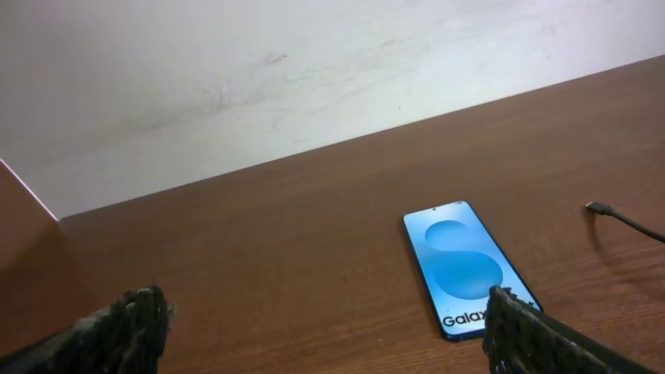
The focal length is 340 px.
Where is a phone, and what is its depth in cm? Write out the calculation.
Location: (464, 264)
Endpoints: (425, 281), (503, 254)
Size in pixels = √((503 - 425)² + (281 - 254)²) = 83 px
True size ≈ 7.4 cm
Distance from the camera = focal length · true size / size in pixels = 340 · 7.4 / 83 = 30.3 cm
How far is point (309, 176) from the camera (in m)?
0.547
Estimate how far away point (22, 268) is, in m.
0.541
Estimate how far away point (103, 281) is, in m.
0.447
